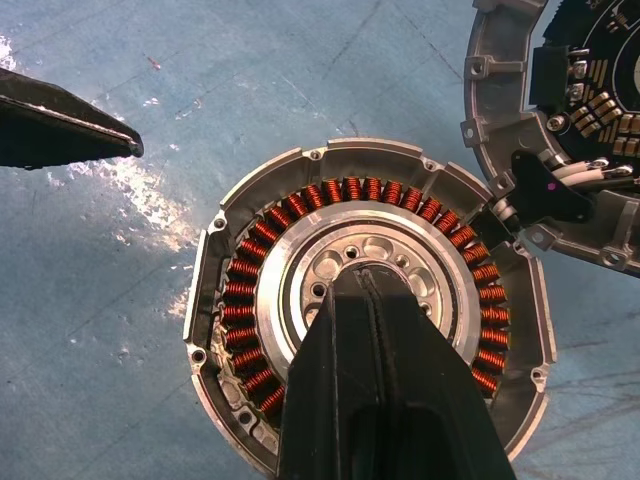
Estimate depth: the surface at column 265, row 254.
4.3 in
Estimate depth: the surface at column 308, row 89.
6.5 in
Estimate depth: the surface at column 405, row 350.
2.5 in
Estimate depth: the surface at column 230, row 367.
3.9 in
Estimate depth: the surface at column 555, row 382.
5.0 in
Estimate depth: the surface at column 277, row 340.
4.0 in
